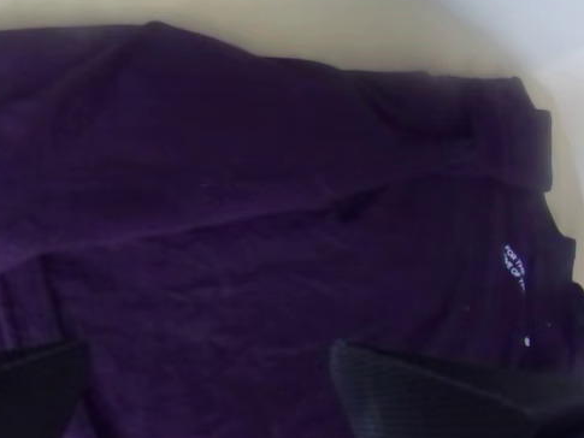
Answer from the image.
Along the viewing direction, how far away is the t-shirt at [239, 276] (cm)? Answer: Roughly 20.7cm
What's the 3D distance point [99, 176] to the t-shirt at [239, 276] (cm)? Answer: Roughly 8.5cm
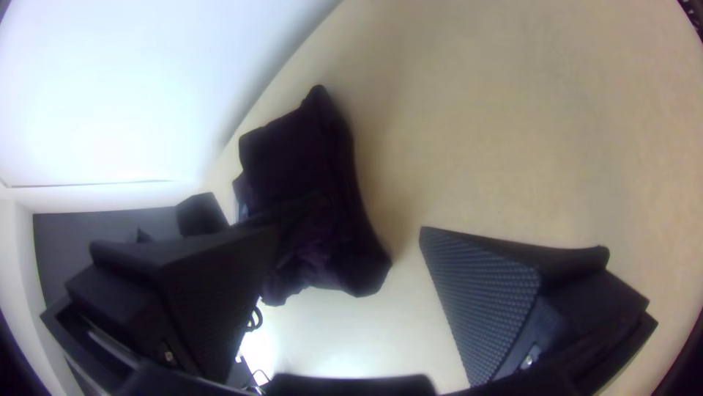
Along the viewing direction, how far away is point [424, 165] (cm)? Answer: Roughly 22.4cm
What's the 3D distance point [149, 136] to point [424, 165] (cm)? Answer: Roughly 90.5cm
